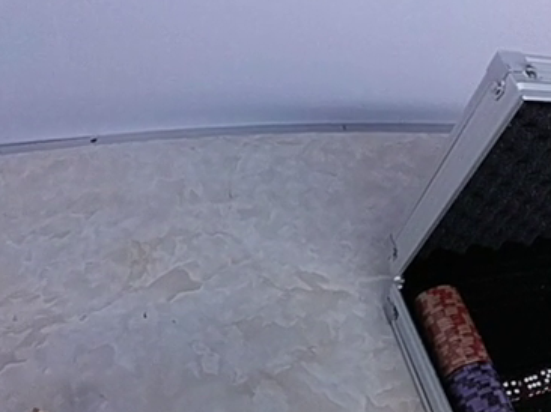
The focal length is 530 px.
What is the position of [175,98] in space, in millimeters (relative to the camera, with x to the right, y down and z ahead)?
(-111, -118, 572)

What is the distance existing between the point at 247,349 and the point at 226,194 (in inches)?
6.60

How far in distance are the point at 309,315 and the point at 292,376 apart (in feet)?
0.186

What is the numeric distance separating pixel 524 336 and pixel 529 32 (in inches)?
14.96

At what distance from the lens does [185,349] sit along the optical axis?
1.243 ft

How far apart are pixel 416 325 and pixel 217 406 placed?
0.158 metres

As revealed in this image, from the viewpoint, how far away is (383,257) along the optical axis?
17.96 inches

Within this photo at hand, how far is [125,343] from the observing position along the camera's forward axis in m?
0.379

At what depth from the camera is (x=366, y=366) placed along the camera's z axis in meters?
0.377

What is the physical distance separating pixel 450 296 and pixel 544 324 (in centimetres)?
9.7

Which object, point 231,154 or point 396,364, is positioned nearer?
point 396,364

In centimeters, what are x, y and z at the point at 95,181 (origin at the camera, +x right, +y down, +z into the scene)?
(-17.7, -2.7, 50.6)

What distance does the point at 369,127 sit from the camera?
0.623 m

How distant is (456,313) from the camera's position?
36.2cm

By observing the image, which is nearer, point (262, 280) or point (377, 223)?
point (262, 280)

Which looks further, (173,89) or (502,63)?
(173,89)

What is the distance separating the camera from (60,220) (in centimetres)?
46.5

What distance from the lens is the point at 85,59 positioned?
1.701 feet

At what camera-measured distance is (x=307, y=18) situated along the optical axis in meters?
0.527

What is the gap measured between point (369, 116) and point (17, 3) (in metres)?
0.416

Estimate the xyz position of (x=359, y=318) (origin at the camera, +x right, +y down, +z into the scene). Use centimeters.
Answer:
(6.5, 8.8, 40.9)

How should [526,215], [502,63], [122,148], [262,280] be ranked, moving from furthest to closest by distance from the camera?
[122,148] > [262,280] > [526,215] > [502,63]

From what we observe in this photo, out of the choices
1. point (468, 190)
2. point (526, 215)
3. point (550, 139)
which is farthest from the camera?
point (526, 215)
